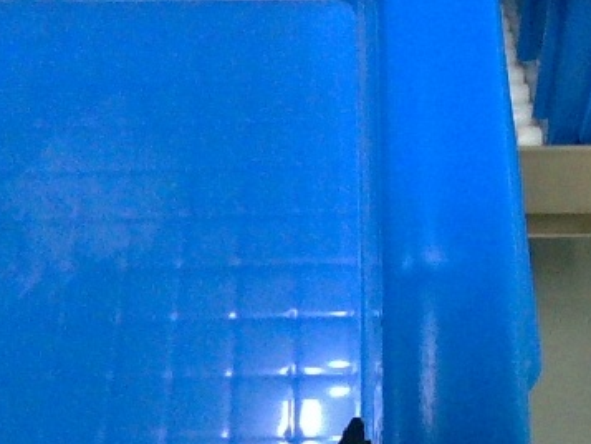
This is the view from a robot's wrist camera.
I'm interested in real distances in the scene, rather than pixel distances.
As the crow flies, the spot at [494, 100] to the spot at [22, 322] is 21.8 cm.
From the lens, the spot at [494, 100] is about 8.2 cm away.
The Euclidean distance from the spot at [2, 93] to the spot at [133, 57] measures 5.6 cm.
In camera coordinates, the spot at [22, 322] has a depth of 25.3 cm.
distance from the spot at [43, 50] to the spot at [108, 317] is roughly 13.1 cm
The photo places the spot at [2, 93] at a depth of 29.7 cm.
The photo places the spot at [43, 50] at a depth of 31.0 cm.
